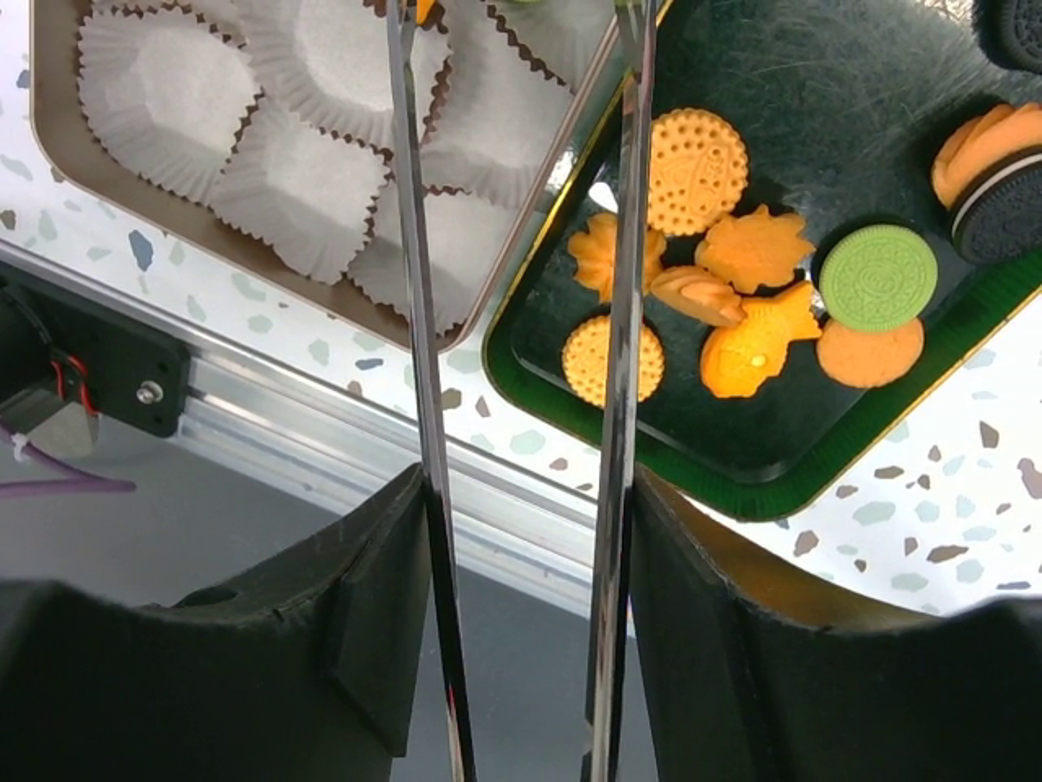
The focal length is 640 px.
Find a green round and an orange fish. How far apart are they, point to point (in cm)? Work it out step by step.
Green round: at (876, 285), depth ≈ 26.1 cm
Orange fish: at (746, 354), depth ≈ 28.3 cm
Difference in the image plane ≈ 5.4 cm
Depth difference = 28.3 - 26.1 = 2.2 cm
Straight-line distance = √(difference in the image plane² + depth difference²) = √(5.4² + 2.2²) = 5.8 cm
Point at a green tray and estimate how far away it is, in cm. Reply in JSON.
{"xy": [844, 163], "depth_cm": 25.1}
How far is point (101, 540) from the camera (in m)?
0.455
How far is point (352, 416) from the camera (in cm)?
36.4
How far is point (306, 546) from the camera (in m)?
0.094
